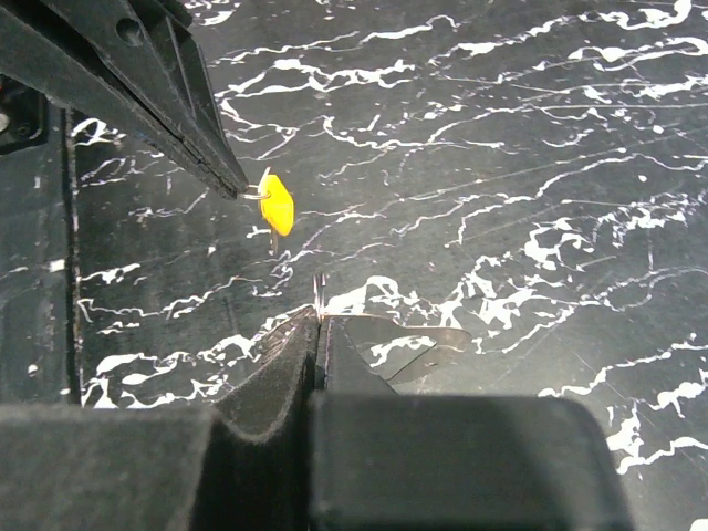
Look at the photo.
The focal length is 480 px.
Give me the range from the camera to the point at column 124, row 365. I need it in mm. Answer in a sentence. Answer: In this image, the depth of the point at column 124, row 365 is roughly 308 mm.
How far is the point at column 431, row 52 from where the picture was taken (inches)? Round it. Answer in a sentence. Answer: From the lens, the point at column 431, row 52 is about 16 in away.
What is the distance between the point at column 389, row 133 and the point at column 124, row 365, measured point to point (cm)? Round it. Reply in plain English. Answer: Straight-line distance, the point at column 389, row 133 to the point at column 124, row 365: 25 cm.
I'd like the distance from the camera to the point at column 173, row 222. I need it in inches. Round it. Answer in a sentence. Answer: The camera is separated from the point at column 173, row 222 by 14 in.
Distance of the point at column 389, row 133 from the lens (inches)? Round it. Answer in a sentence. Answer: Relative to the camera, the point at column 389, row 133 sits at a depth of 15 in.
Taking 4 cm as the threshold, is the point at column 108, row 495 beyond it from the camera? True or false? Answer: false
